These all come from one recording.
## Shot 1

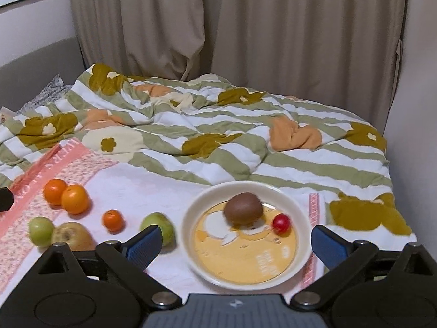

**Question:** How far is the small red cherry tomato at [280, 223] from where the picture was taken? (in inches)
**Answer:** 14.4

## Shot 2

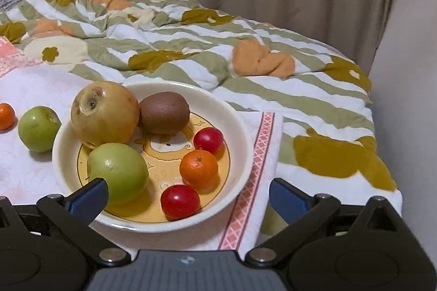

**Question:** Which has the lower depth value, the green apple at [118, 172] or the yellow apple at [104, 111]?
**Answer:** green apple

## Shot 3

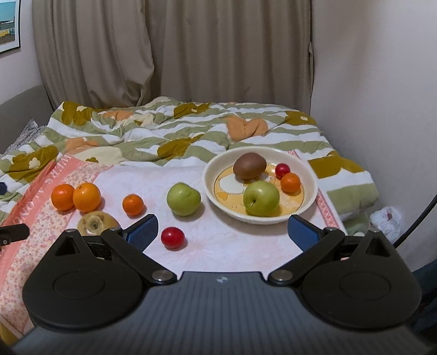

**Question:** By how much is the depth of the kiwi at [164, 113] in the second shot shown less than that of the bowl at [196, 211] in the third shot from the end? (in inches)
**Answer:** 4.7

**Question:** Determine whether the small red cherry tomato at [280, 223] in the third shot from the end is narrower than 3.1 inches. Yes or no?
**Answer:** yes

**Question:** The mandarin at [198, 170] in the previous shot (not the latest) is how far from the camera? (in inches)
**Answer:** 8.9

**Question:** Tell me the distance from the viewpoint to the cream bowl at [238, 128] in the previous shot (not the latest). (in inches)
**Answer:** 10.7

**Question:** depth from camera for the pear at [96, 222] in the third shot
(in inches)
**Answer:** 9.1

